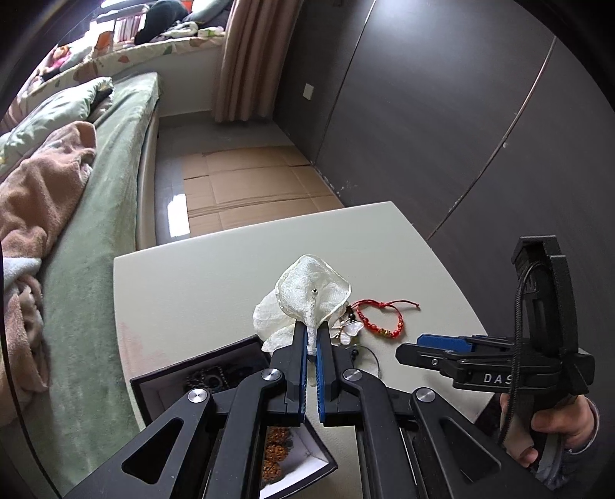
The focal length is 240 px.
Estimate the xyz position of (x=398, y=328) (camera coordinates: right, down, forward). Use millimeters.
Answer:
(103, 72, 256)

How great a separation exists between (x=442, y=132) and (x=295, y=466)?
2.673 feet

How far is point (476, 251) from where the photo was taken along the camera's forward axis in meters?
0.567

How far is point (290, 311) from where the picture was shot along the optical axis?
0.125 m

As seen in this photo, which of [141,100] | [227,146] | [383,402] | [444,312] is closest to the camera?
[383,402]

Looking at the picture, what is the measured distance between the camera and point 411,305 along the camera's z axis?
0.919ft

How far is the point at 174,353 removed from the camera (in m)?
0.181

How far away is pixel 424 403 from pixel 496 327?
28.42 inches

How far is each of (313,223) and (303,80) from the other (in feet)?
4.109

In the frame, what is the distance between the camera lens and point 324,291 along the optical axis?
0.423 ft

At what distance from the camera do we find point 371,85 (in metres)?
0.705

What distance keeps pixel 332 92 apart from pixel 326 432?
121.9 centimetres

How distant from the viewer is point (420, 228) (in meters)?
0.735

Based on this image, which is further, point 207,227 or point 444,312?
point 207,227

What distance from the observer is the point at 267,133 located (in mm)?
1350

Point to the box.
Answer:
[165,391]

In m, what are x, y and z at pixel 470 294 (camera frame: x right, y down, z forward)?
(0.501, 0.088, 0.609)

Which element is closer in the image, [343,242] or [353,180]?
[343,242]
